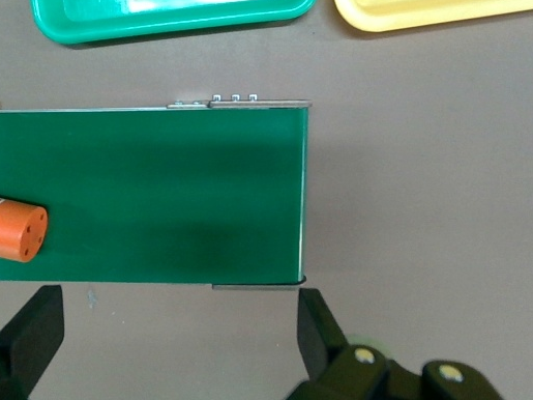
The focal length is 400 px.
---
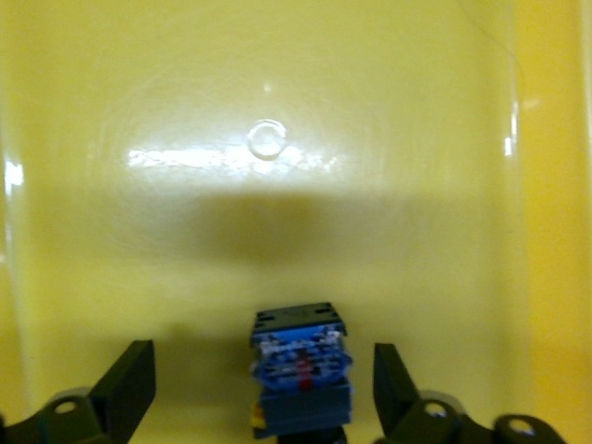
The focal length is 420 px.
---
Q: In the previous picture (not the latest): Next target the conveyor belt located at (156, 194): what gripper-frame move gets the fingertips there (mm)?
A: 32 mm to the left, 6 mm up and 169 mm forward from the fingertips.
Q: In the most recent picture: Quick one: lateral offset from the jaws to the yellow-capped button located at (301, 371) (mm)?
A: My estimate is 13 mm to the right.
